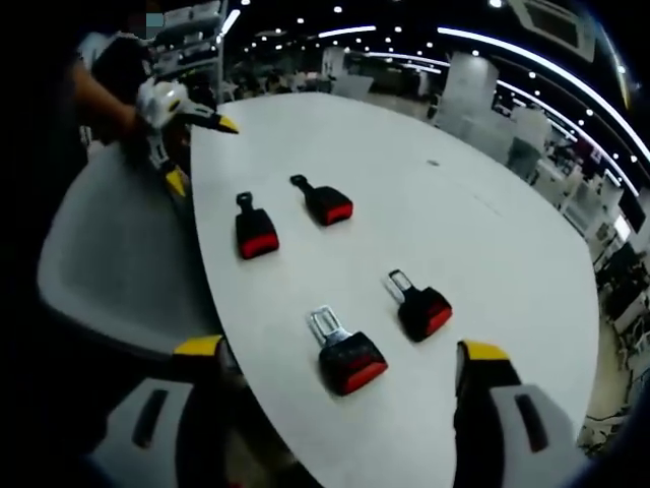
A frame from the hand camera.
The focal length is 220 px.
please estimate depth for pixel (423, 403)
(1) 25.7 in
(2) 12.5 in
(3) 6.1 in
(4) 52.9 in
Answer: 3
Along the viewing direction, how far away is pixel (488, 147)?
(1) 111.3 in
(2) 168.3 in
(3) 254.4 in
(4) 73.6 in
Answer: 4
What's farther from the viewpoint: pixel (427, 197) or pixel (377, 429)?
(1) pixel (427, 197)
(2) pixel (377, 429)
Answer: 1
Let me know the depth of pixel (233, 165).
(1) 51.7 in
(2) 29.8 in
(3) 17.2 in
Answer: 3
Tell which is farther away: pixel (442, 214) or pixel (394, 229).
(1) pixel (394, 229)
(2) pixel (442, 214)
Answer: 2
